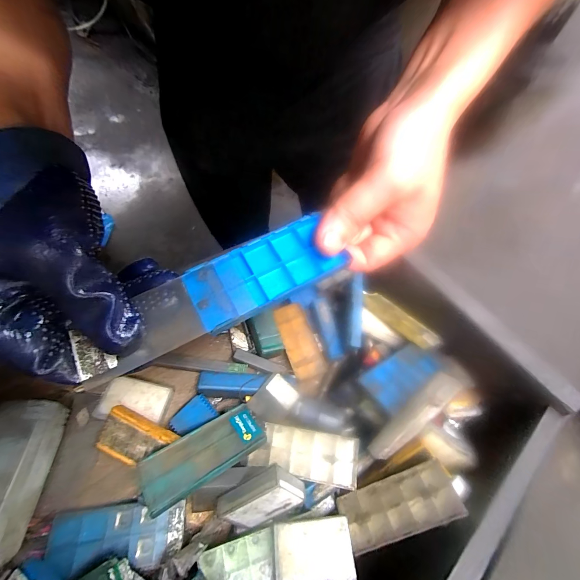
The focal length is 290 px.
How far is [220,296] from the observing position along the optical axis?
0.180 meters

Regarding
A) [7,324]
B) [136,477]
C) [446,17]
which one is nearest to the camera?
[7,324]

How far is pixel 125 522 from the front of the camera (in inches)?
9.26

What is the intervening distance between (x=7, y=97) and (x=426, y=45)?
279 mm

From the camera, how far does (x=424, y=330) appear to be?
0.337 metres

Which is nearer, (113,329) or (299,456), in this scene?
(113,329)

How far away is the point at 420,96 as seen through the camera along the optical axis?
0.186 metres

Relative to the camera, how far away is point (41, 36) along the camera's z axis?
228 mm

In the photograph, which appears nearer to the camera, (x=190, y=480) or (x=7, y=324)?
(x=7, y=324)

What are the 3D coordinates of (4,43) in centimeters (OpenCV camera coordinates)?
(-19.7, -17.0, 20.2)

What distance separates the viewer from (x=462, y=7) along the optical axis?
21.0 cm

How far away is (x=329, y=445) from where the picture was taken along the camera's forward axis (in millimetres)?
257

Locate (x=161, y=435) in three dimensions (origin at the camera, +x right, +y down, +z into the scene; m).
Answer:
(-0.114, 0.129, 0.258)

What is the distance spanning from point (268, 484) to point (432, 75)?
1.025 feet

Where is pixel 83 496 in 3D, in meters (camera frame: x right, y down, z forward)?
(-0.173, 0.173, 0.244)

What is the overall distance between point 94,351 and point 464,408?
1.020 ft

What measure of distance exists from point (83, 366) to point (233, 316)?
0.085 meters

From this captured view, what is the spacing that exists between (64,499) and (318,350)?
0.845ft

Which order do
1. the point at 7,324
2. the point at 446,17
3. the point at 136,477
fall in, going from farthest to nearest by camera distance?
the point at 136,477 > the point at 446,17 > the point at 7,324

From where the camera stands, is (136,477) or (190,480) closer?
(190,480)

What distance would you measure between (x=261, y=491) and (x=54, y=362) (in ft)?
0.549

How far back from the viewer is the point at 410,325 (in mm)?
341

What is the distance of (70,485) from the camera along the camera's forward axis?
0.246 metres
